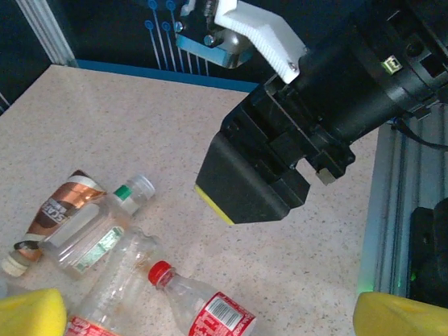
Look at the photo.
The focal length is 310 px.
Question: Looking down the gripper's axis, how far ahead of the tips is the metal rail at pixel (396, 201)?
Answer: 31.4 cm

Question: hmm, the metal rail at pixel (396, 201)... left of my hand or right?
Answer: Right

